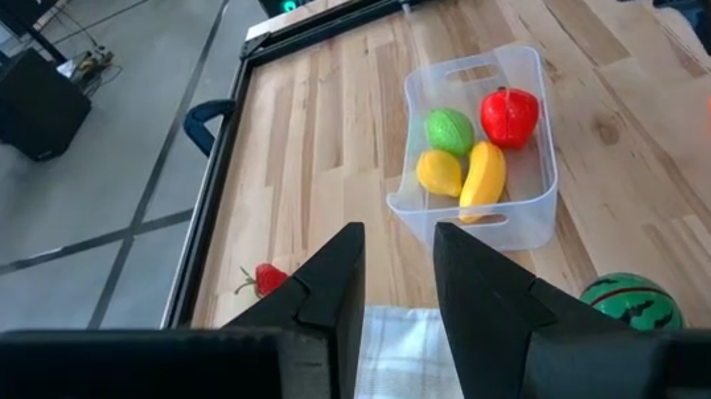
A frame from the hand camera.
In camera directions, the red fruit at <510, 116> must be moved to the banana at <483, 177> by 2.7 cm left, 5.6 cm down and 0.3 cm back.
Shifting the lemon at <440, 172> onto where the red fruit at <510, 116> is means going, along the camera's axes, 6.3 cm right, 5.1 cm up and 1.3 cm back.
